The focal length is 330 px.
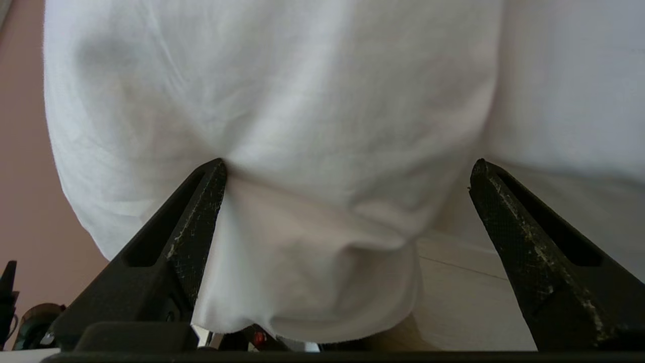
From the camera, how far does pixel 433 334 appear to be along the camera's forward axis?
0.703 m
